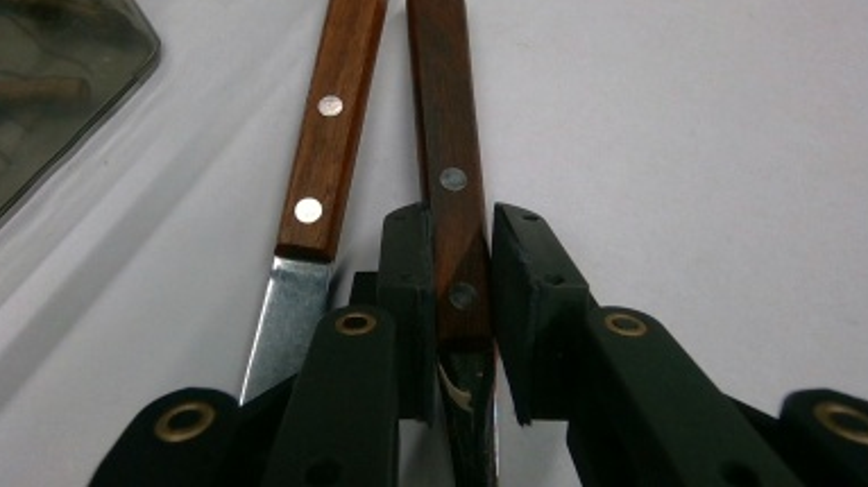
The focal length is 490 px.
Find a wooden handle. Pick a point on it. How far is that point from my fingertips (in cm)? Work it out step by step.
Where the fingertips would meet: pixel (458, 248), depth ≈ 11.4 cm
Wooden handle: pixel (318, 189), depth ≈ 11.0 cm
Ahead = object depth − fingertip depth = 11.0 − 11.4 = -0.4 cm
Right of the fingertips ≈ -3.1 cm
Down from the fingertips ≈ -1.3 cm
Straight-line distance = √(ahead² + right² + down²) = √((-0.4)² + (-3.1)² + (-1.3)²) = 3.4 cm
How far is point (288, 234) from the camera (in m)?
0.105
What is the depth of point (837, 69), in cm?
13.5
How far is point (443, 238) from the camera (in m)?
0.092
